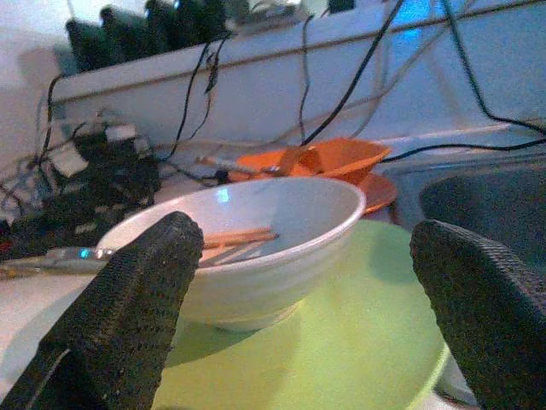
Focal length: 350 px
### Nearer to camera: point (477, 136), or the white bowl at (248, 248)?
The white bowl at (248, 248)

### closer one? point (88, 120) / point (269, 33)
Point (269, 33)

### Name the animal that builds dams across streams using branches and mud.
The beaver builds dams from branches and mud.

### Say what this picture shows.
It shows a robot gripper's view of a cluttered counter with dishes, a dark basin and several loose cables.

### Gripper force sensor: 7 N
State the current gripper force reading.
The gripper force reading is 7 N.

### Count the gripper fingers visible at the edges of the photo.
Two gripper fingers are visible.

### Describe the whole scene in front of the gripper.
A white bowl with a wooden-looking utensil in it sits on a light green round surface between two dark, textured gripper fingers. Behind it are orange dishware and a dark grey basin, with a cluttered pile of dark objects and cables on the left. More cables hang down the pale wall from a shelf along the top.

